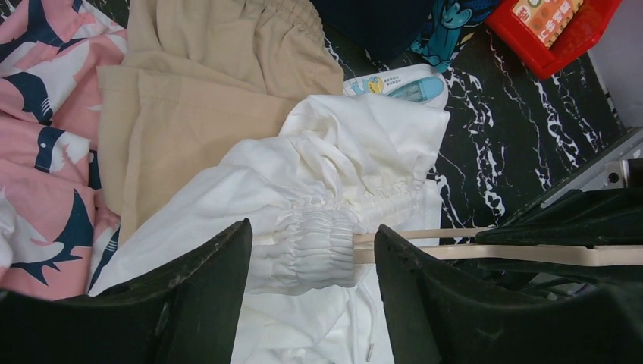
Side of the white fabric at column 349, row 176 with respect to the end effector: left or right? right
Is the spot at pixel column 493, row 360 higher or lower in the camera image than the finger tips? lower
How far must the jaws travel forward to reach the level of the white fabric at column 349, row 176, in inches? 4.7 inches
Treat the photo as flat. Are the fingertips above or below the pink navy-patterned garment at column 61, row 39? below
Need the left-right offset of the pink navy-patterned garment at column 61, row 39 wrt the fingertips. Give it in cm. 24.1 centimetres left
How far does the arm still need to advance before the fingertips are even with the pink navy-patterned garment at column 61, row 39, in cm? 22.3 centimetres
